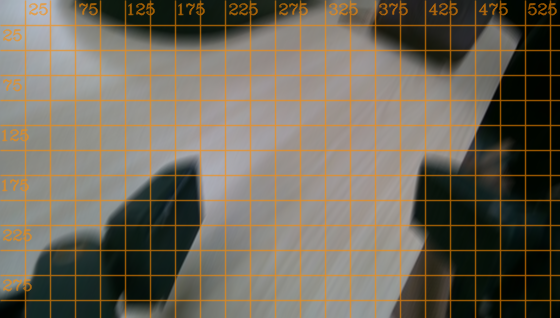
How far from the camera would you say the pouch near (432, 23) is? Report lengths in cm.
28.3
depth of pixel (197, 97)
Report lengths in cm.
17.8
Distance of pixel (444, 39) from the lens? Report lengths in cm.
28.5
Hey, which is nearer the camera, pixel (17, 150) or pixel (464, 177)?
pixel (464, 177)
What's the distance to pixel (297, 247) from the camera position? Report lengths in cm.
15.0
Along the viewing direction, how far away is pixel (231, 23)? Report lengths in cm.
21.3
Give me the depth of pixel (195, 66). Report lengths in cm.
19.1
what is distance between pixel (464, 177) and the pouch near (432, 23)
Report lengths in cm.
26.5
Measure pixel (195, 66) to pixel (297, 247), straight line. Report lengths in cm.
13.3
